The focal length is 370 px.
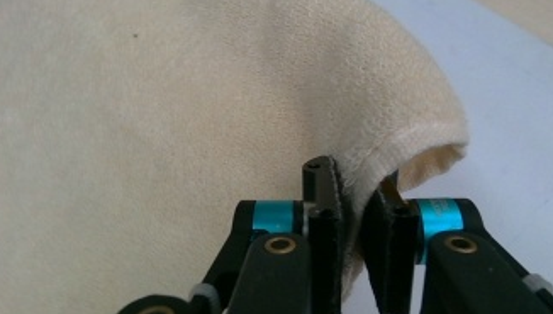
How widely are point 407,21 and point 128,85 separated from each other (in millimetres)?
161

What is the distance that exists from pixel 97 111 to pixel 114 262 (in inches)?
3.12

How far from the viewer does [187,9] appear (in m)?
0.219

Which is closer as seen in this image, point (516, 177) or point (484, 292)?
point (484, 292)

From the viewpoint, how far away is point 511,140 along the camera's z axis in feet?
0.571

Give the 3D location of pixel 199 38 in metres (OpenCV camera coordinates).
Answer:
(-0.042, -0.065, 0.209)

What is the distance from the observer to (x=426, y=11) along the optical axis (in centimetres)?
21.5

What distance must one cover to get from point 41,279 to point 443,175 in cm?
18.3

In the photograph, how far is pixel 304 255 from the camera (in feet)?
0.224

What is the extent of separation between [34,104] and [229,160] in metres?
0.110

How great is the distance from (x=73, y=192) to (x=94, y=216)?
0.016 metres

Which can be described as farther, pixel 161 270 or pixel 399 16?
pixel 399 16

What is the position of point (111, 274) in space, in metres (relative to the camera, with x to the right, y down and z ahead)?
(-0.070, 0.050, 0.160)

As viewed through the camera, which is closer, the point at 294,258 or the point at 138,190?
the point at 294,258

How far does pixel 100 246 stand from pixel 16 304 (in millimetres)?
38

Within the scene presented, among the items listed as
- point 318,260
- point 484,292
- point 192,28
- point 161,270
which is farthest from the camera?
point 192,28

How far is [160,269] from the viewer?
0.160m

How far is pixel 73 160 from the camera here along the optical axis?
18.4 centimetres

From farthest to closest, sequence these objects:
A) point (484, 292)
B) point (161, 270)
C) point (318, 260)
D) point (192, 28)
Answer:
point (192, 28) → point (161, 270) → point (318, 260) → point (484, 292)

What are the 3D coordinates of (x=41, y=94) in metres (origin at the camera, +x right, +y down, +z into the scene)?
(-0.123, -0.033, 0.205)

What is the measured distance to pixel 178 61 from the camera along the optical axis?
204 millimetres

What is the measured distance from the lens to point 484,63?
19.5 centimetres

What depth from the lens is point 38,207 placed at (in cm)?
17.5
